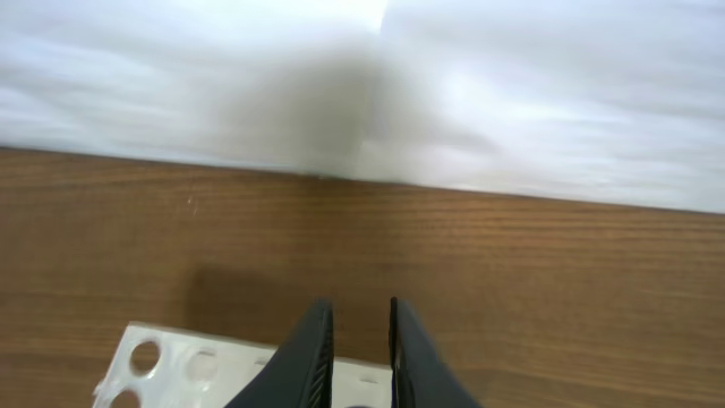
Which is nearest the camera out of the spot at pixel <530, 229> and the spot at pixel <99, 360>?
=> The spot at pixel <99, 360>.
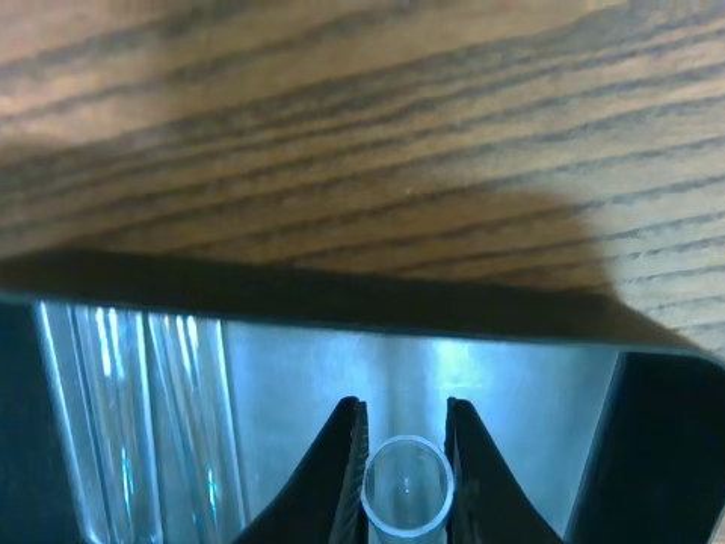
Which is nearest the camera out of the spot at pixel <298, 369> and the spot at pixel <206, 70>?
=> The spot at pixel <206, 70>.
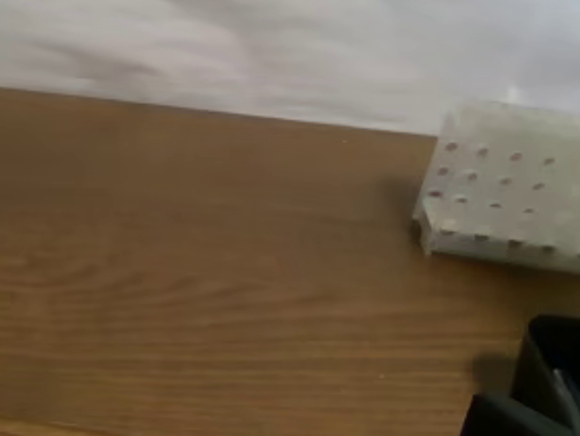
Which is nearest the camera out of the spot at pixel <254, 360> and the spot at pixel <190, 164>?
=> The spot at pixel <254, 360>.
